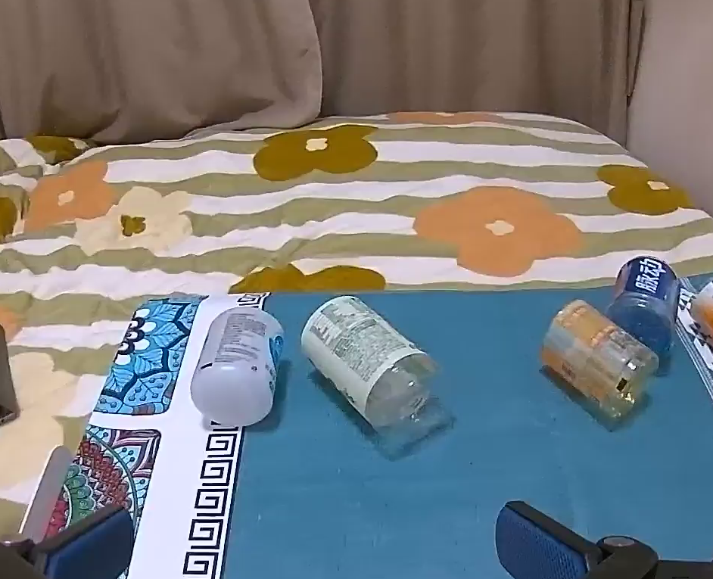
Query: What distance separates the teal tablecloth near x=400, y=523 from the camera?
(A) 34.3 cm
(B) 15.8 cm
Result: A
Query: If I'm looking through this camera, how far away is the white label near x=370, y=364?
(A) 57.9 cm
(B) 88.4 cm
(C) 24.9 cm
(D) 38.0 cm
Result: D
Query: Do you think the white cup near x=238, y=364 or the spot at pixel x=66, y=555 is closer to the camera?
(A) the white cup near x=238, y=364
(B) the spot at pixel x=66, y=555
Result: B
